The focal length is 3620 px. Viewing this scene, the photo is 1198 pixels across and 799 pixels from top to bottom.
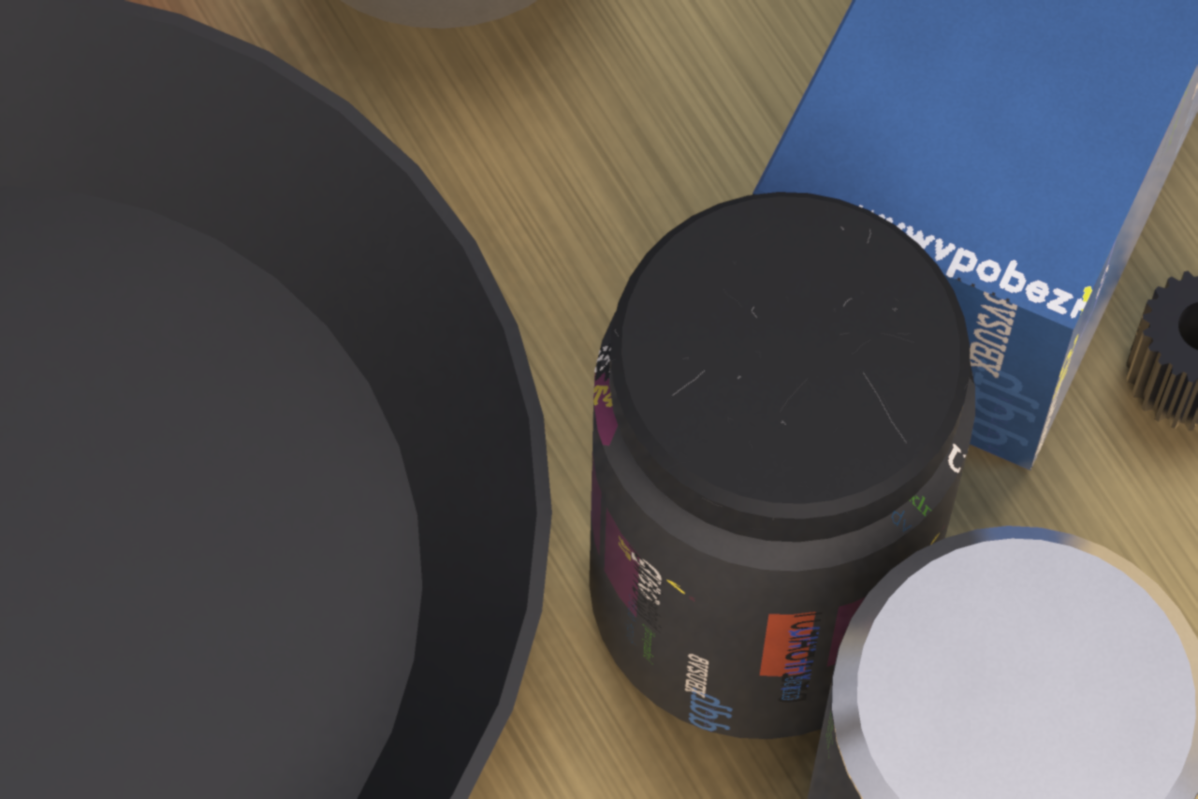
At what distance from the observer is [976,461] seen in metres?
0.769

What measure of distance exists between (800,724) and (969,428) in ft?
0.312

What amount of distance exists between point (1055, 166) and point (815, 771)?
0.137 m

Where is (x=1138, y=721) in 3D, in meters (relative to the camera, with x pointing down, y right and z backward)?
(0.055, 0.092, -0.617)

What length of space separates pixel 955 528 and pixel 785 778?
0.067 m

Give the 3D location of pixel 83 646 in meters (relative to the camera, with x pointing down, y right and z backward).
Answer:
(0.051, -0.106, -0.746)

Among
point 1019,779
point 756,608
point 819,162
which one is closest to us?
point 1019,779

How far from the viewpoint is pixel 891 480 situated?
63.8 centimetres

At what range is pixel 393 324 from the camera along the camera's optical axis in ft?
2.494

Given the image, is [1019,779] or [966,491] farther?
[966,491]

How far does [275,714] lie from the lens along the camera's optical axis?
74.0 cm

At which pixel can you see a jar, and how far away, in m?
(768, 451), 0.639 m

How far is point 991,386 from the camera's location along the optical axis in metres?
0.742

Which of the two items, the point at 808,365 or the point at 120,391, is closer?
the point at 808,365

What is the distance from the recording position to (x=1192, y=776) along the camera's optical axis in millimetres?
615

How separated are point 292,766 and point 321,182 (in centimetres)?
12.3

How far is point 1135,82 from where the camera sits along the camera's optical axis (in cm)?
72.5

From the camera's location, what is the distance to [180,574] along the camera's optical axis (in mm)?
752
